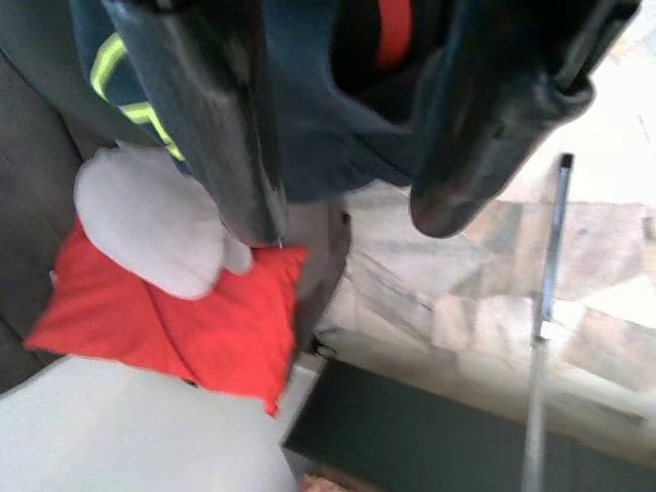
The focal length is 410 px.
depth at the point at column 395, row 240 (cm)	121.5
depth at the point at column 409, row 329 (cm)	146.3
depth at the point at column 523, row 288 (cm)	114.3
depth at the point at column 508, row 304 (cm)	120.4
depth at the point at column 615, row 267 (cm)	99.0
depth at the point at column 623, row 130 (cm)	79.4
